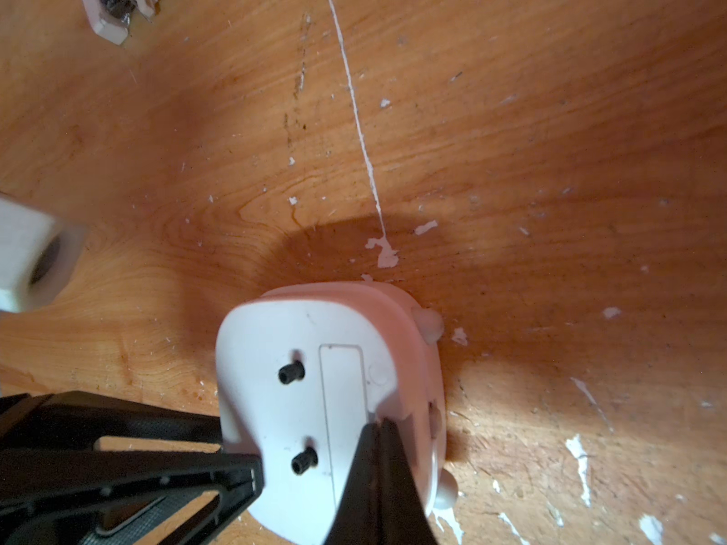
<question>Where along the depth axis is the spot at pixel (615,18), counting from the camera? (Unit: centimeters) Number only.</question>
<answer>9.0</answer>
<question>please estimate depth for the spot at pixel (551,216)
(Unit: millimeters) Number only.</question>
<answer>103</answer>
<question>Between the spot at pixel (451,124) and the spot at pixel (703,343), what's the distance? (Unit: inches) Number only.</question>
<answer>4.1</answer>
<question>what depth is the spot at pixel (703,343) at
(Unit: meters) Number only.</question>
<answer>0.086</answer>
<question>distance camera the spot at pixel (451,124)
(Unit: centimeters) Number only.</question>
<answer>11.8</answer>
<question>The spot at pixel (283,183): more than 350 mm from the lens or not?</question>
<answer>No</answer>
